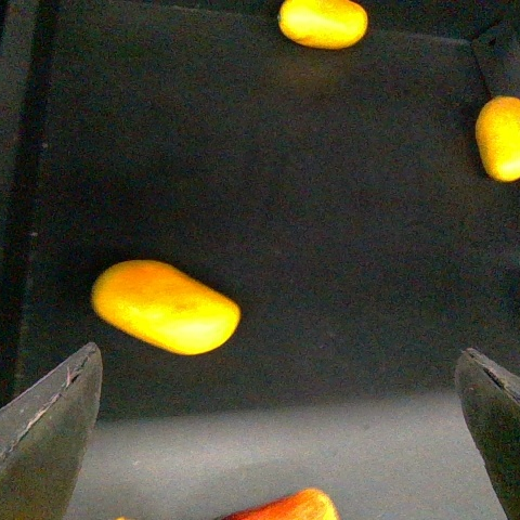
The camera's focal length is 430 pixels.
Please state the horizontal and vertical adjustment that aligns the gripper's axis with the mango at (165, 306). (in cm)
left by 6.9, down by 12.4
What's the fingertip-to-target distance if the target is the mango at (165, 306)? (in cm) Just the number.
24.1
